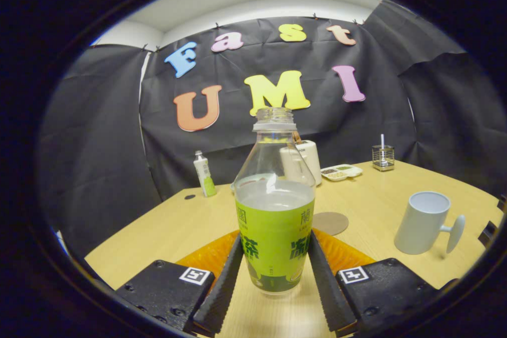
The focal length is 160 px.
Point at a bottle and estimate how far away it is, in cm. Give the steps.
Position in the image: (273, 183)
Opposite edges: (236, 200), (313, 200)
Span in the image = 313 - 236 = 77 px
Physical span ≈ 5.4 cm
Depth = focal length × physical span / span in the image = 160 × 5.4 / 77 = 11.2 cm
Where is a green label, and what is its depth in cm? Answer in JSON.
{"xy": [273, 230], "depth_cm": 10.1}
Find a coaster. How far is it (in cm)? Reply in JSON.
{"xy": [329, 222], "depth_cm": 30.4}
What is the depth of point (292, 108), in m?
0.794
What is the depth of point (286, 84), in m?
0.776
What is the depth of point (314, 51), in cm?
72.6
